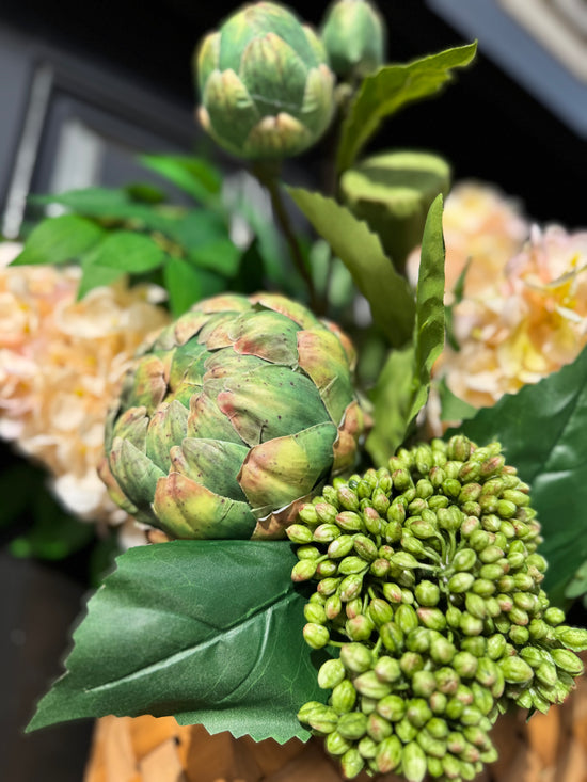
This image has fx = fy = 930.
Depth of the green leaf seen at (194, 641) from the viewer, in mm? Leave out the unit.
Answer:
292
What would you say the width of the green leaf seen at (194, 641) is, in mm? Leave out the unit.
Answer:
74
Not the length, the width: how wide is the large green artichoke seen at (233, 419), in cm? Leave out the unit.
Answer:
9
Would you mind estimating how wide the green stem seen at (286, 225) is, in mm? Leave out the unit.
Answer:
5
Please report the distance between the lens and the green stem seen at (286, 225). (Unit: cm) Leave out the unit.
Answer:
43
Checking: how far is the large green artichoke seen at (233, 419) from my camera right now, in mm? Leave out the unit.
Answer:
302
